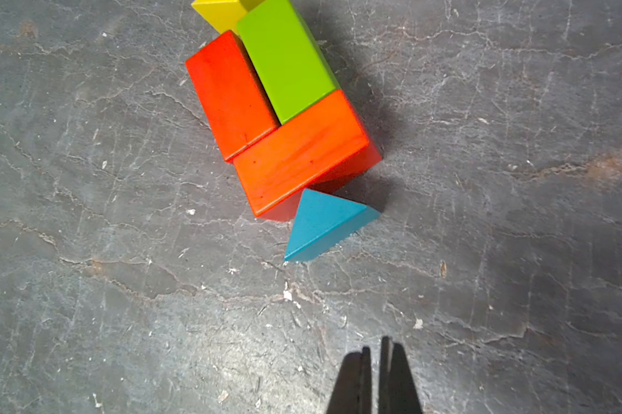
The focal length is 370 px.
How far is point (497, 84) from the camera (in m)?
0.180
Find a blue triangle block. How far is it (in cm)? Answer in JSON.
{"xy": [329, 218], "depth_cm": 15.4}
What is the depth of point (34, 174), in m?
0.239
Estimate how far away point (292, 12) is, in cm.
18.1
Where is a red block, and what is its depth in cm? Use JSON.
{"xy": [237, 111], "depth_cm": 17.6}
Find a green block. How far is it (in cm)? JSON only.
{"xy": [285, 54], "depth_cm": 17.7}
